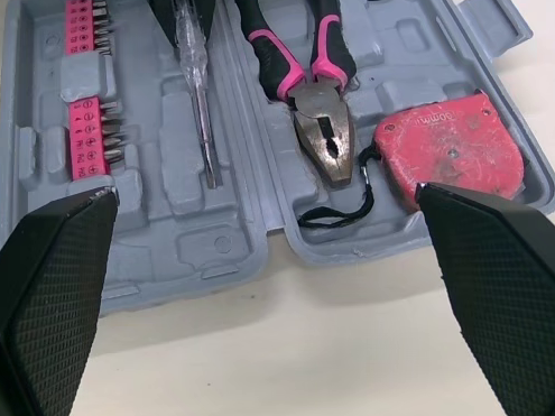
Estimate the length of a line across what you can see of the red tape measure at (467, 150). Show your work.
True size ≈ 6.0 cm
Opposite edges: (388, 170), (513, 140)
Size in pixels = √((513 − 388)² + (170 − 140)²) = 129 px
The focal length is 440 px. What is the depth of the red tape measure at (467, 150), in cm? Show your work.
Depth = focal length × true size / size in pixels = 440 × 6.0 / 129 = 20.5 cm
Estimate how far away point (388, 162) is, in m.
0.20
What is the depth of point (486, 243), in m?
0.08
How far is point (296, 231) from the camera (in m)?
0.19
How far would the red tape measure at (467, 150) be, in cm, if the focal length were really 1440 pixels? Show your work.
Depth = focal length × true size / size in pixels = 1440 × 6.0 / 129 = 67.0 cm
